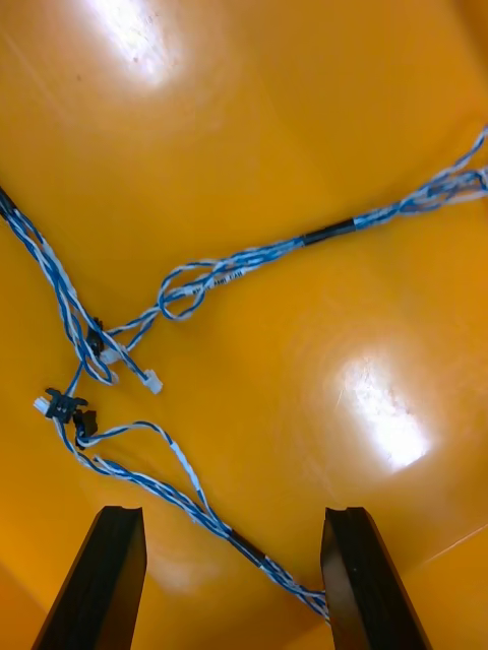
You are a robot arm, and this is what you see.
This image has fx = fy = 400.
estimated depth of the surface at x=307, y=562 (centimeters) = 17.5
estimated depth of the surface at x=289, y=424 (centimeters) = 16.3
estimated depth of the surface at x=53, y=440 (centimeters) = 15.8
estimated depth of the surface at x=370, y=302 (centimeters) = 15.6
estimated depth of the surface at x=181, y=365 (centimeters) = 15.5
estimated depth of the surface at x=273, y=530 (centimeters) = 17.1
